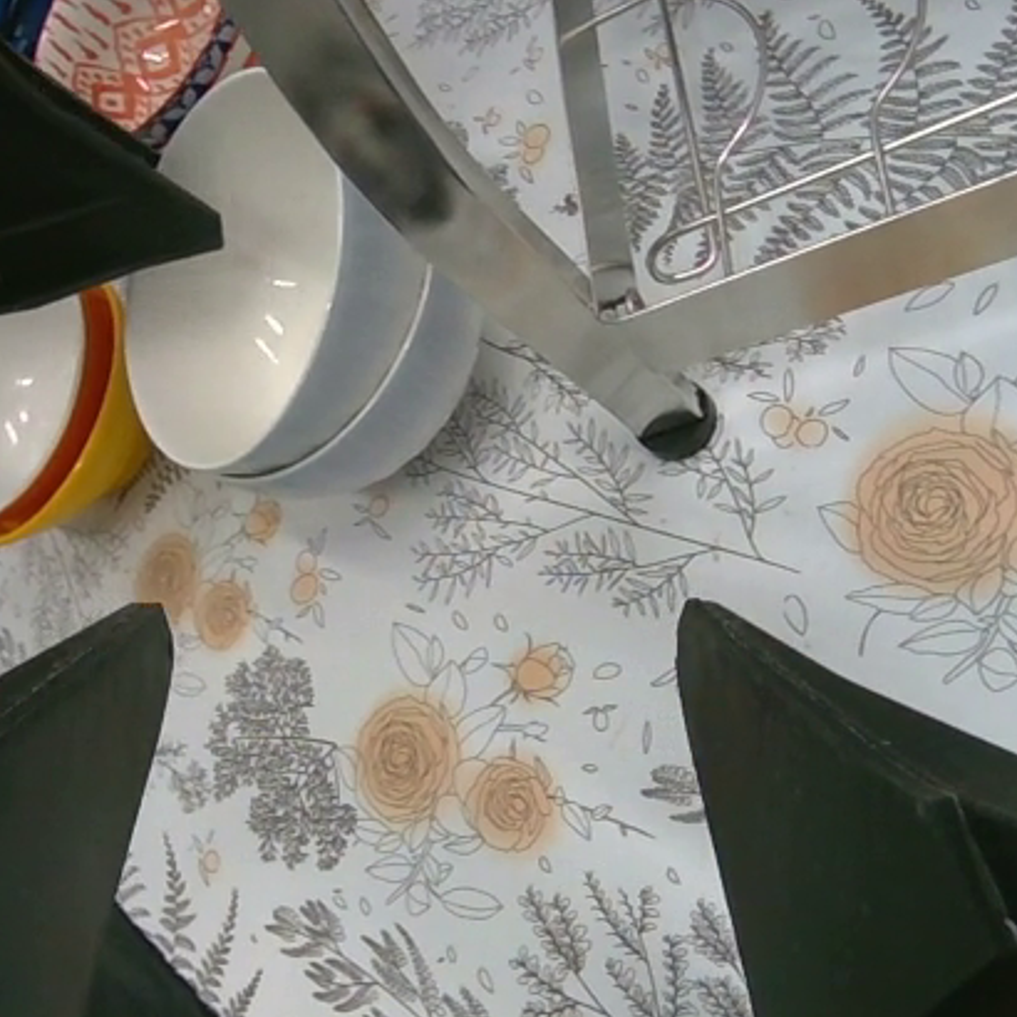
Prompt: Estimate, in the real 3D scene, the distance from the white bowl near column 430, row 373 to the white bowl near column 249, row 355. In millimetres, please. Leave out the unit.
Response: 74

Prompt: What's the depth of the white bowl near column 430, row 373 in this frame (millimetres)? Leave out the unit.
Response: 282

